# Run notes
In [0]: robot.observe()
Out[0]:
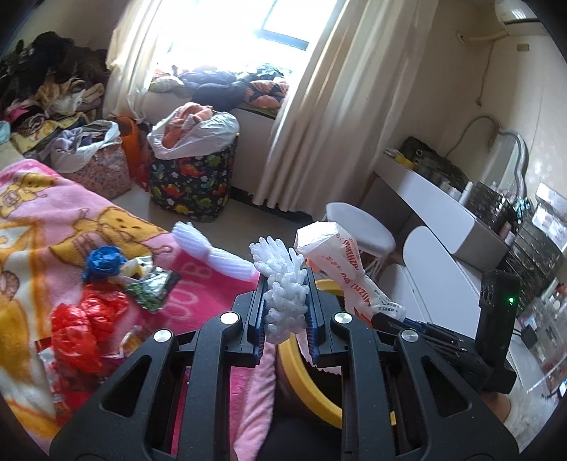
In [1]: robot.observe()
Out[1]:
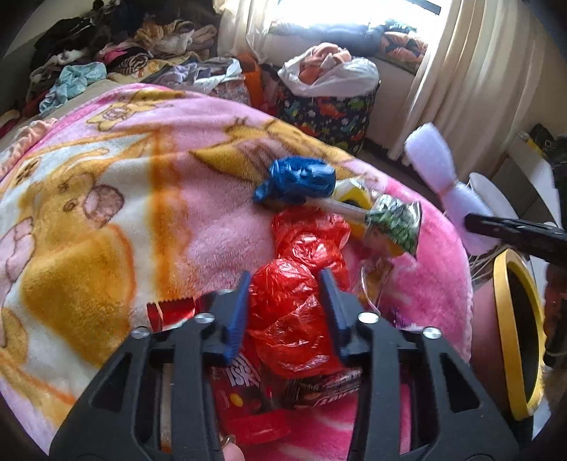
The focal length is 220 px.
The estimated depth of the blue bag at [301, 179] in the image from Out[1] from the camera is 180 mm.
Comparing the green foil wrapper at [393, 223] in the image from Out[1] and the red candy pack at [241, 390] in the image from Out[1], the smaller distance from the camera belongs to the red candy pack.
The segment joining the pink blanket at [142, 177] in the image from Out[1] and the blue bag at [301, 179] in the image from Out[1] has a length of 161 mm.
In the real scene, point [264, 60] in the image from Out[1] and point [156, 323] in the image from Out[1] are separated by 1714 mm, point to point.
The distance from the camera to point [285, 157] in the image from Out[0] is 1241 mm.
